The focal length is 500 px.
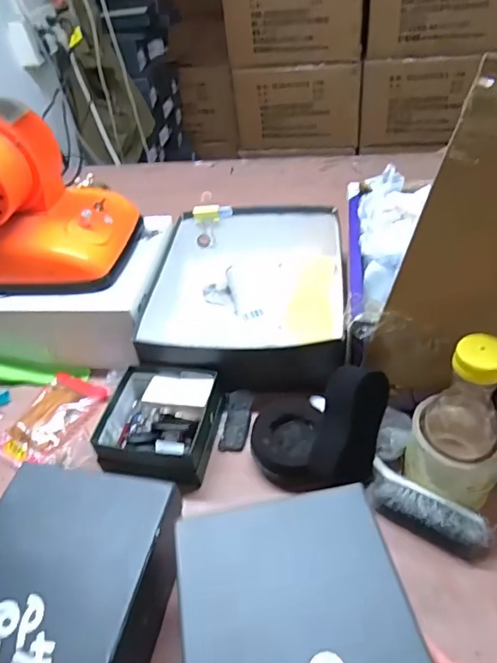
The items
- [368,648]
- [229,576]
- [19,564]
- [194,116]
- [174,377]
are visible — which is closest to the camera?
[368,648]

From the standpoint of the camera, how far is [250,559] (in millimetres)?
365

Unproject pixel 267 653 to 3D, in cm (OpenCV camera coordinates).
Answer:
(1.3, 21.1, 32.6)

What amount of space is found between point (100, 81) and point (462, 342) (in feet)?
3.868

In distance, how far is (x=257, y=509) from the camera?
1.285 ft

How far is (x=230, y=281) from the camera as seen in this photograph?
0.792 m

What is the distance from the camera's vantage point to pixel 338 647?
0.326m

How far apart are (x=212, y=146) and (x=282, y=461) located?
73.44 inches

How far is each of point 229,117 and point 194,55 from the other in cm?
26.0

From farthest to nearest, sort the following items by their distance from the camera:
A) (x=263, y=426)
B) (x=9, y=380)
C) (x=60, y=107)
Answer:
(x=60, y=107) > (x=9, y=380) > (x=263, y=426)

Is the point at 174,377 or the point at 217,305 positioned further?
the point at 217,305

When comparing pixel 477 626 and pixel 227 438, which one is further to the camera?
pixel 227 438

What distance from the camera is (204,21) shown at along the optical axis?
1835 mm

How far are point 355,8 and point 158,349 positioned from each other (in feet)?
5.349

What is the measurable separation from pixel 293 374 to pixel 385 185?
28.0 cm

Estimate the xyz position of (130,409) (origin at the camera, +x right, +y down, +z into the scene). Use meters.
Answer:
(-0.147, 0.097, 0.617)

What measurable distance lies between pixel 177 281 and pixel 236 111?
57.33 inches

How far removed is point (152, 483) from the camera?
451 mm

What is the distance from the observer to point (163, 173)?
1.155m

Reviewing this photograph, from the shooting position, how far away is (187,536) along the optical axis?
37.8 centimetres

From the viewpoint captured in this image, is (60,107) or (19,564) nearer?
(19,564)

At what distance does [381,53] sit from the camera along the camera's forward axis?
69.56 inches

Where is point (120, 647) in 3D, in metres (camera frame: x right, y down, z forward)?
(-0.094, 0.231, 0.364)
